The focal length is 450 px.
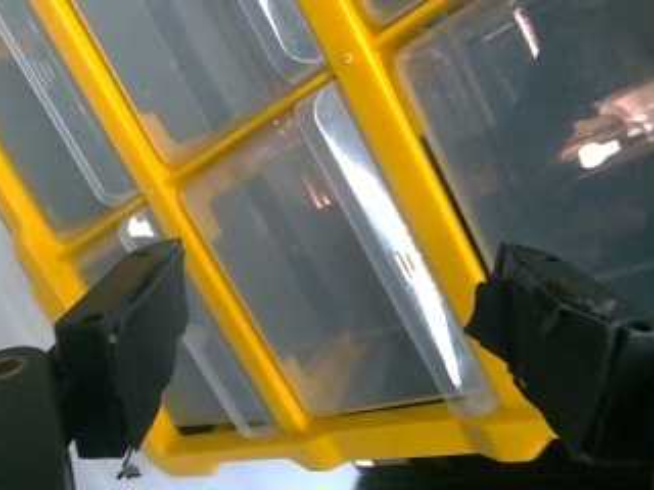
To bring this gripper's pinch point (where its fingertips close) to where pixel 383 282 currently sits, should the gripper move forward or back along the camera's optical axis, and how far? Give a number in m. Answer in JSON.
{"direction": "forward", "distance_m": 0.028}

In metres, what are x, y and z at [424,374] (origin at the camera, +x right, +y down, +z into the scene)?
(0.034, 0.045, 0.158)

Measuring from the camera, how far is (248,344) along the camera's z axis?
0.184 metres

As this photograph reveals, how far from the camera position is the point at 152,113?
165 millimetres

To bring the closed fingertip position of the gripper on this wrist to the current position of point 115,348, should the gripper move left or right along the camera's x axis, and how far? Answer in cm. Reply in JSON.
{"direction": "left", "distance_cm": 3.1}

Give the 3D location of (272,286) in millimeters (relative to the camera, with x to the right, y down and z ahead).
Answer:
(-21, 16, 173)

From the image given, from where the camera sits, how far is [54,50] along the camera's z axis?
0.164m

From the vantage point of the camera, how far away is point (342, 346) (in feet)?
0.559

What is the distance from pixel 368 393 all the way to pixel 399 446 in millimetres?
22

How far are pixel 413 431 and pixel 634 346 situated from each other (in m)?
0.111

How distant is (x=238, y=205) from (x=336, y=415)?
0.316 ft

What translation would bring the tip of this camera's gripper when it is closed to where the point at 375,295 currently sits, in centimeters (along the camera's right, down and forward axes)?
(1.7, 1.1, 4.3)

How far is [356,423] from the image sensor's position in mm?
178

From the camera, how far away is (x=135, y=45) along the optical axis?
157 millimetres

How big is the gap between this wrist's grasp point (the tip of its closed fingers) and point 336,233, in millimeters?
41

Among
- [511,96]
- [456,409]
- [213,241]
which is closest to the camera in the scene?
[511,96]

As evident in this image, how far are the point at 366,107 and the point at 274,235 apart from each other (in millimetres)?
59

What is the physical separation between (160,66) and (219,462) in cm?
18.4

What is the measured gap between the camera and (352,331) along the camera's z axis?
166 mm

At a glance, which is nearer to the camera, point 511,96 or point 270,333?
point 511,96

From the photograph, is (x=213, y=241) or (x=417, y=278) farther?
(x=213, y=241)

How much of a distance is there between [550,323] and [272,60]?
0.102 meters

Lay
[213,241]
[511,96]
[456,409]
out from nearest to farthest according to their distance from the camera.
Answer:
1. [511,96]
2. [456,409]
3. [213,241]

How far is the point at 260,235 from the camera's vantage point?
0.545 ft

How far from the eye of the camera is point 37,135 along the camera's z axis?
19.3 cm

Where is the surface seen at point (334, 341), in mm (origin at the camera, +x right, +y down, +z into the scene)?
(2, 37, 171)

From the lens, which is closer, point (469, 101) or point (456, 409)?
point (469, 101)
